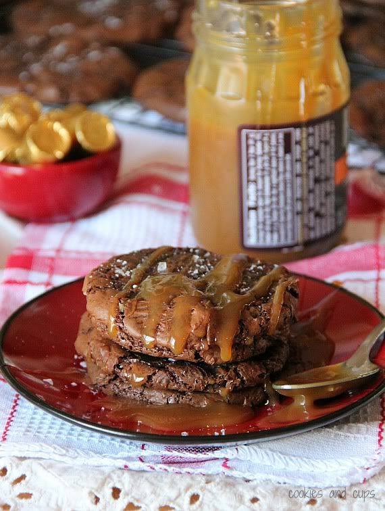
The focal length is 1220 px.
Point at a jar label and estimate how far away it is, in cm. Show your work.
Position in the image: (292, 181)
Endpoints: (268, 247), (318, 117)
Size in pixels = sqrt((318 - 268)^2 + (247 - 117)^2) = 139 px
Actual size: about 7.1 cm
Distance = focal length * actual size / size in pixels = 1220 * 7.1 / 139 = 62.3 cm
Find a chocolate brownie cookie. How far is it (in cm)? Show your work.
Position in the image: (192, 303)
Endpoints: (87, 297), (294, 309)
Size in pixels = sqrt((294 - 87)^2 + (309 - 297)^2) = 207 px
Actual size: about 8.1 cm
Distance = focal length * actual size / size in pixels = 1220 * 8.1 / 207 = 47.7 cm
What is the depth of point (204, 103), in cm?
61.5
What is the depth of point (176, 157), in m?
0.79
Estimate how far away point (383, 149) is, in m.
0.76
